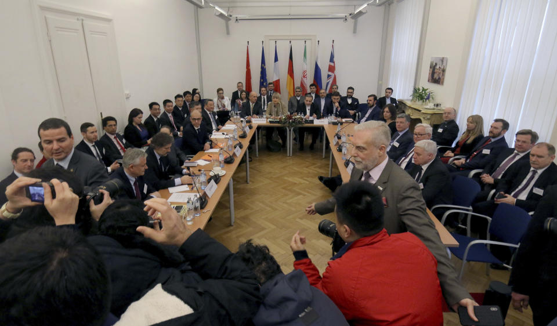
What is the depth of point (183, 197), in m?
3.11
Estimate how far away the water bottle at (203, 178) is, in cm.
341.0
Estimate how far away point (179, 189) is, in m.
3.35
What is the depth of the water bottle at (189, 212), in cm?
273.6
